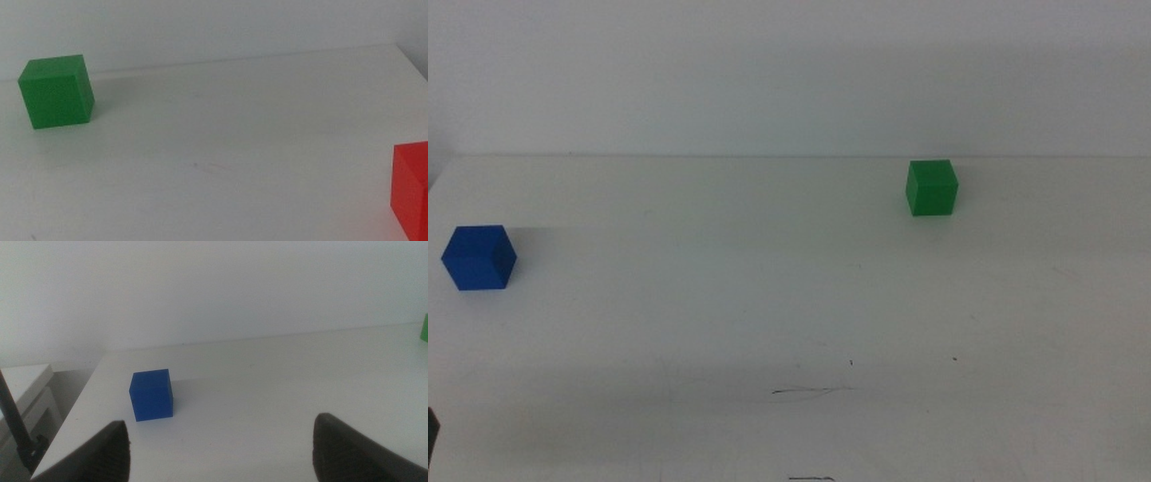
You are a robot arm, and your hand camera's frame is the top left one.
**What's the straight distance from the spot at (99, 182) over to the green cube located at (56, 92) in cm?**
Approx. 11.7 cm

**Tell me the distance from the viewpoint to the green cube located at (56, 92). Report lengths in cm.**
Approx. 51.7 cm

**Can you tell how far the spot at (99, 182) is from the camera in cm?**
Approx. 44.5 cm

**what depth is the spot at (79, 4) at
Report lengths in cm.**
Approx. 60.3 cm

**Which one is less deep in the scene, the spot at (200, 90) or the spot at (404, 219)?**
The spot at (404, 219)

